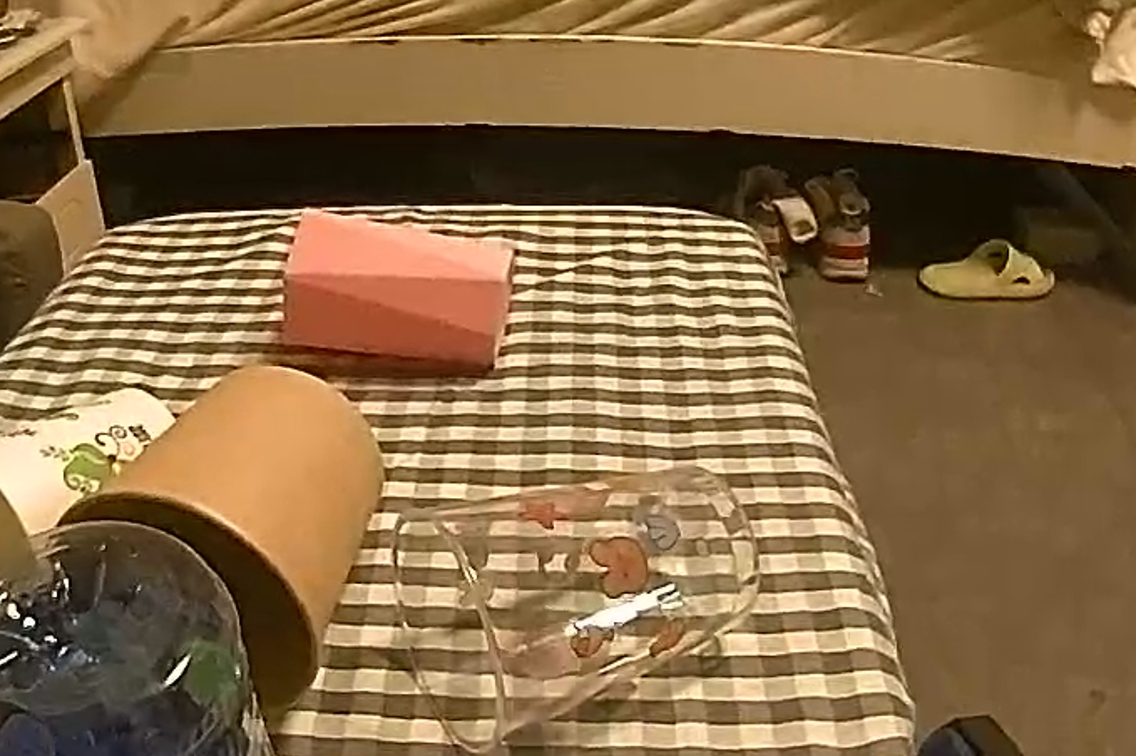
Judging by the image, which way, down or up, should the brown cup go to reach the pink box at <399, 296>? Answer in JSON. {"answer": "up"}
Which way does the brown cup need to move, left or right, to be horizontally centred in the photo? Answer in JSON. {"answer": "right"}
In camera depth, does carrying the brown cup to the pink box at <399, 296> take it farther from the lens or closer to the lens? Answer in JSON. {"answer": "farther"}
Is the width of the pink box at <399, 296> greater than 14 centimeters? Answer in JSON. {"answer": false}
